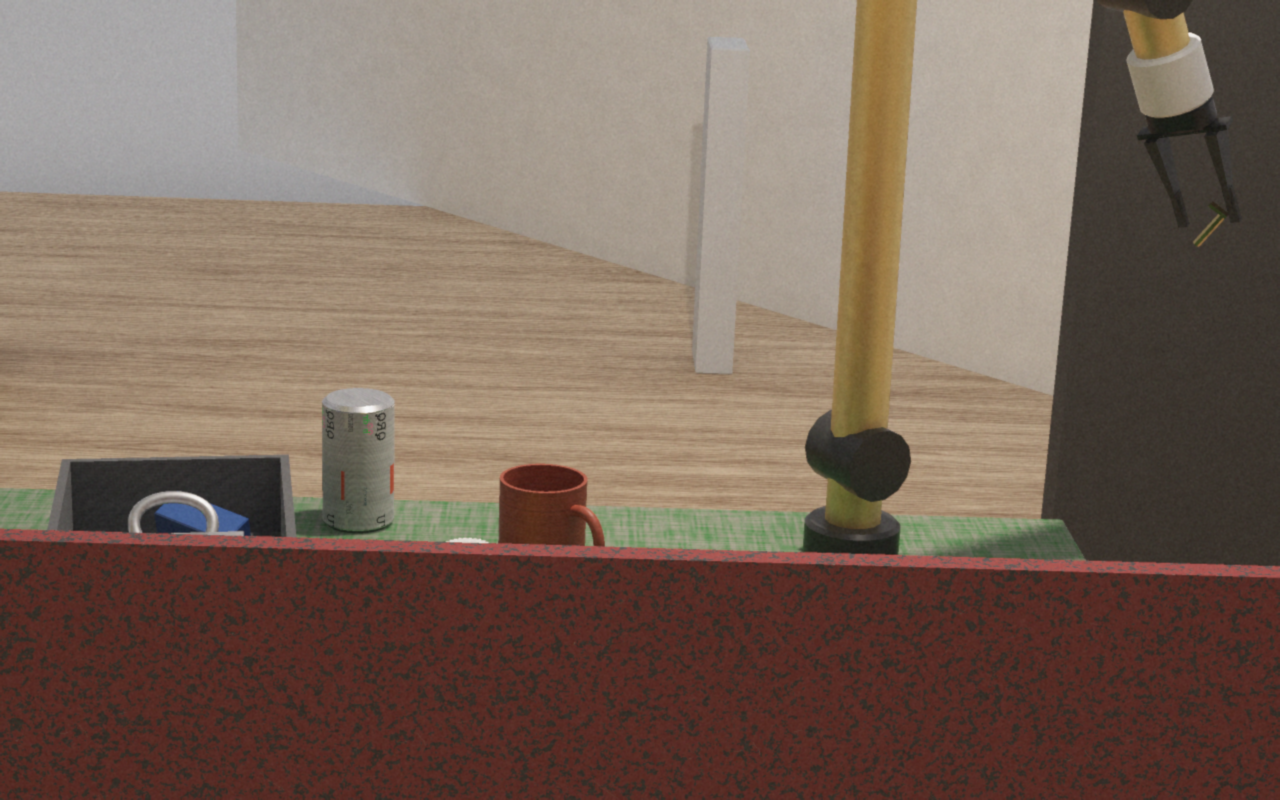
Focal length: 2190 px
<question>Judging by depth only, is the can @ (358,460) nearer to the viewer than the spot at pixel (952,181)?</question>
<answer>yes</answer>
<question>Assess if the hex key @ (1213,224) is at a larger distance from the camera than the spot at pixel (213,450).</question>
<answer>no</answer>
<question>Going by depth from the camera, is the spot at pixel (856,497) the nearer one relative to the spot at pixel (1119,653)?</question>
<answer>no</answer>
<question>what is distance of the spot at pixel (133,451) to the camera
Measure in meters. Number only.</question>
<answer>4.25</answer>
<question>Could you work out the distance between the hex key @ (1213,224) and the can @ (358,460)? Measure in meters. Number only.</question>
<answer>0.85</answer>
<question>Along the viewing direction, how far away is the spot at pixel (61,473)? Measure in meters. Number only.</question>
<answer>1.91</answer>
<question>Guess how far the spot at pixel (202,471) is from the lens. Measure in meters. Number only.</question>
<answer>1.97</answer>
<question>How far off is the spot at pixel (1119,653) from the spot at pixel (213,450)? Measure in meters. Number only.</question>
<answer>3.07</answer>
